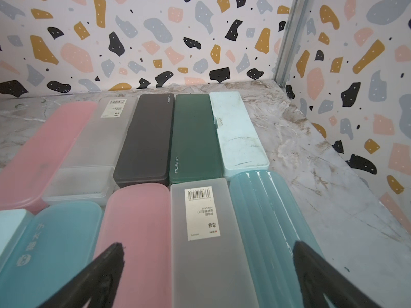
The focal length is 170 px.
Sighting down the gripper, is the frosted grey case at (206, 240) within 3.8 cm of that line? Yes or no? No
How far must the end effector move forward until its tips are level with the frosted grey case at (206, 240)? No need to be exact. 0.06 m
